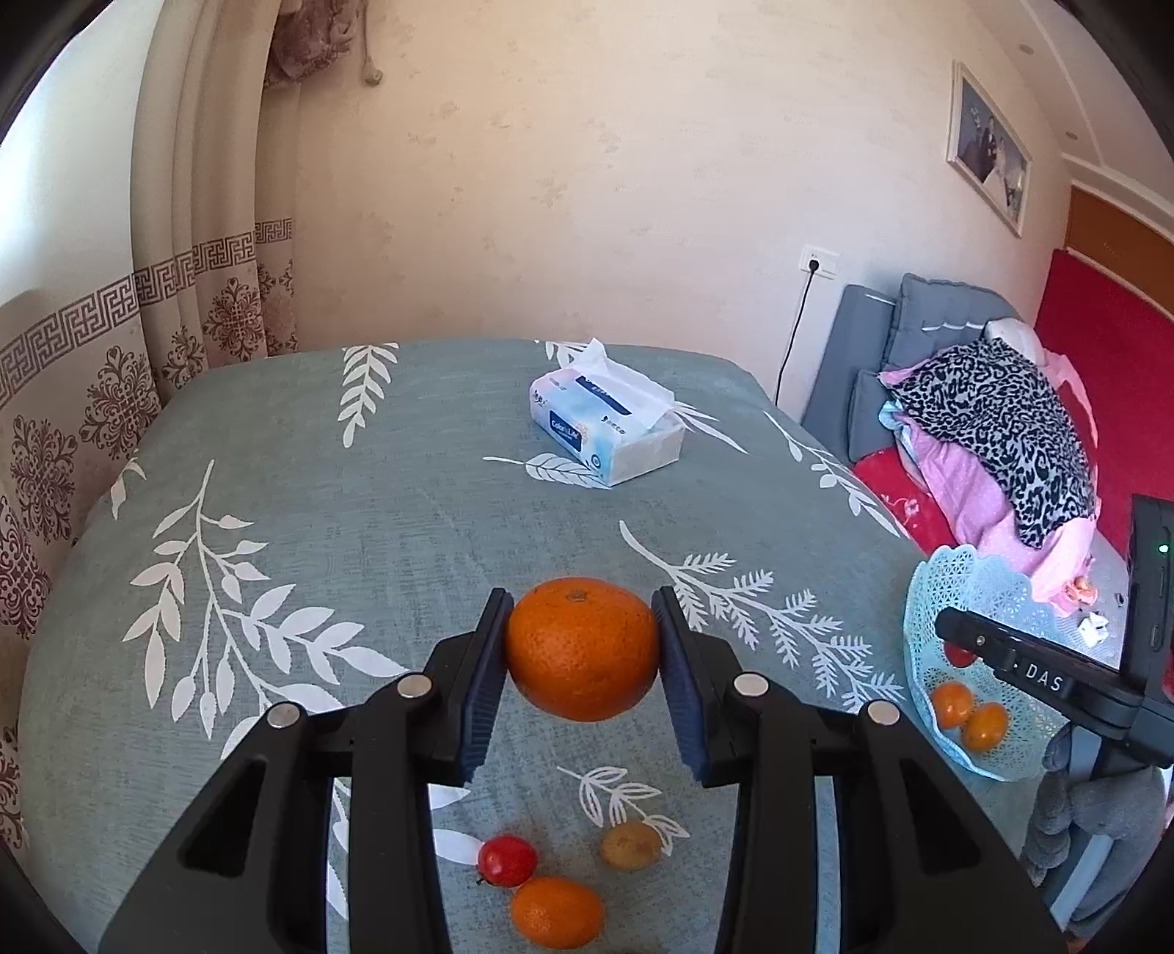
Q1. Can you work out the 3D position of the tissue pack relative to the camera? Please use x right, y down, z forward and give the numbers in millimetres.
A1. (-1, -67, 398)

